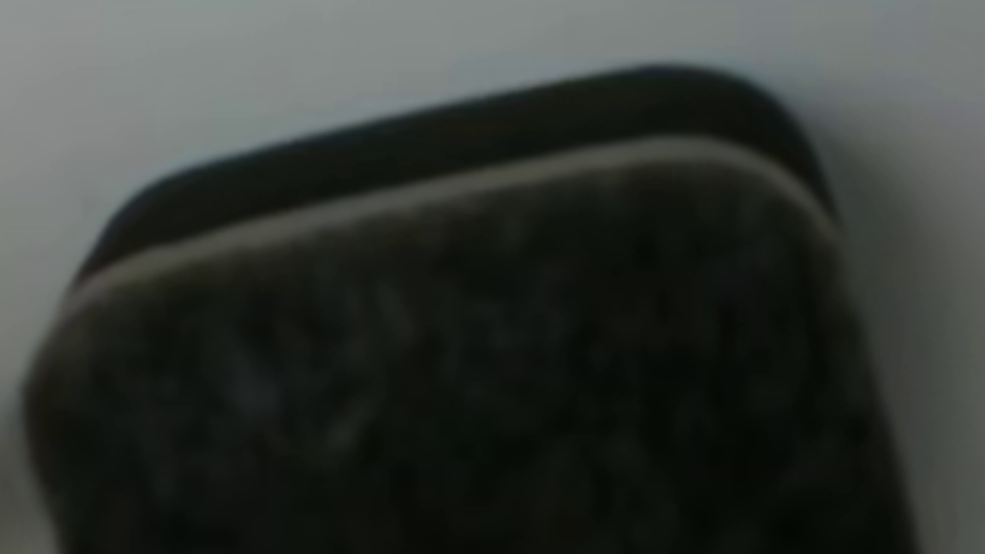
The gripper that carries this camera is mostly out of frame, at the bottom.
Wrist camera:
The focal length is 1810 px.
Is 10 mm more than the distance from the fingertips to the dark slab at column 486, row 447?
No
